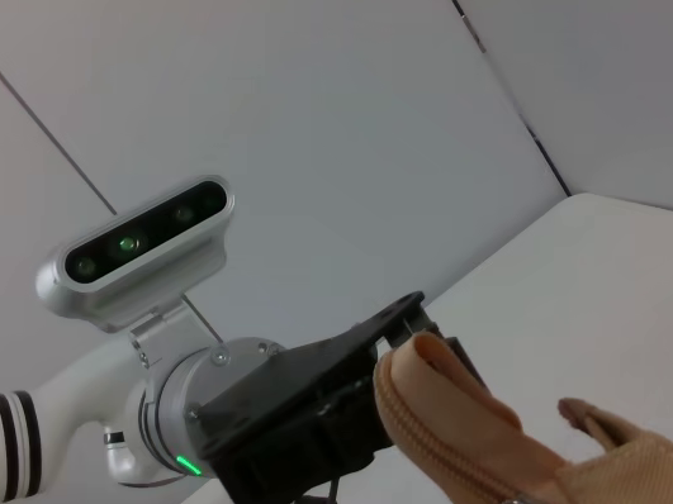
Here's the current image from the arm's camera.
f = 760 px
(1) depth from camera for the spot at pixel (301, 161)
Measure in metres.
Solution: 0.792 m.
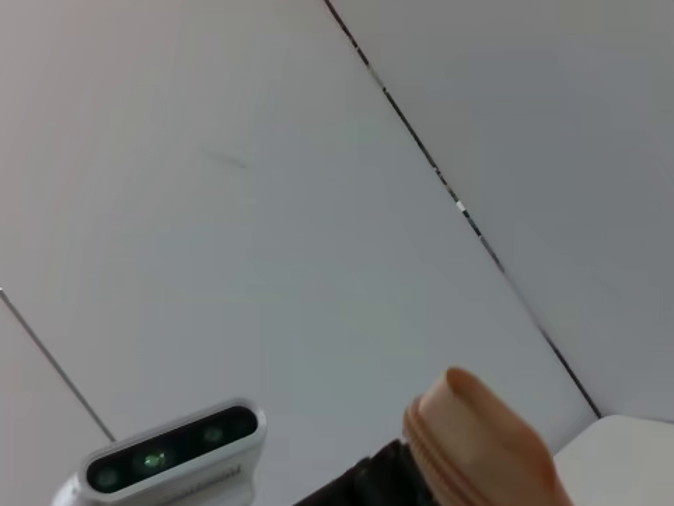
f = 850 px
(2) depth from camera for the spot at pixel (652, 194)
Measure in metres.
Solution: 0.607 m.
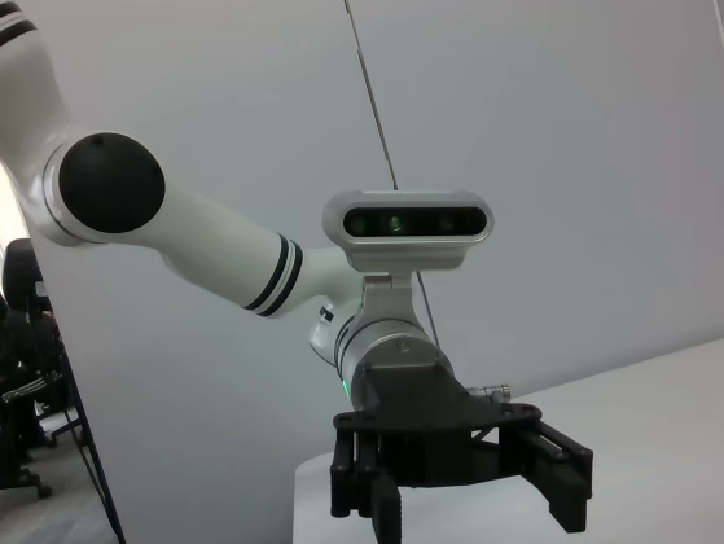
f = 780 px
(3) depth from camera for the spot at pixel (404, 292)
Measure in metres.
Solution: 0.476 m.
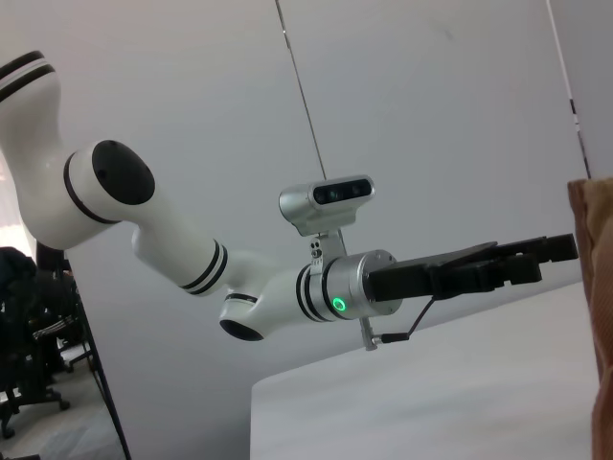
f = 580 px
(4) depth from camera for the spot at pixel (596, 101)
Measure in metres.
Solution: 0.871 m.
